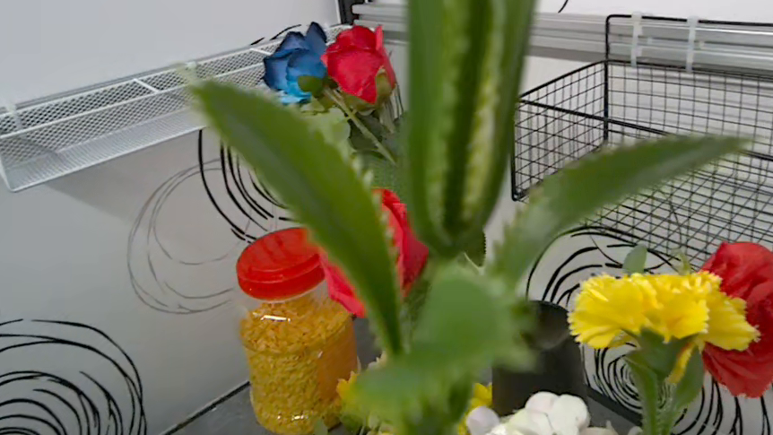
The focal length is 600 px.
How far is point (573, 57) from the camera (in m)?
0.626
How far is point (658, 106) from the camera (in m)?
0.573
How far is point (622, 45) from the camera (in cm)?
56.7
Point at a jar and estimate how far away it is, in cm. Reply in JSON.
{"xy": [296, 327], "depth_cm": 67.4}
